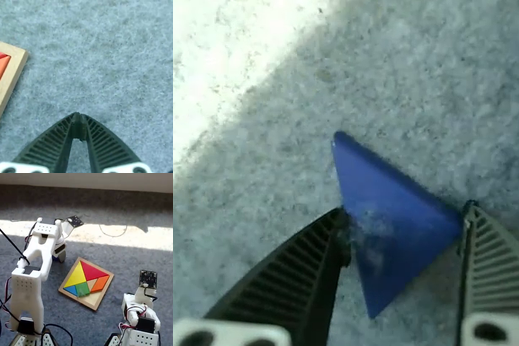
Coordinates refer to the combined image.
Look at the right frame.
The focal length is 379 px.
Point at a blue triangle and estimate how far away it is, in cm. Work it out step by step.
Pixel: (391, 227)
Edges: (349, 226), (448, 202)
Size in the image = √((448 − 349)² + (226 − 202)²) = 102 px
Actual size ≈ 3.1 cm
Depth = focal length × actual size ÷ size in the image = 379 × 3.1 ÷ 102 = 11.5 cm
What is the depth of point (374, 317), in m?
0.136
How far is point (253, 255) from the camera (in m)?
0.127
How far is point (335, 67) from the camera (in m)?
0.101
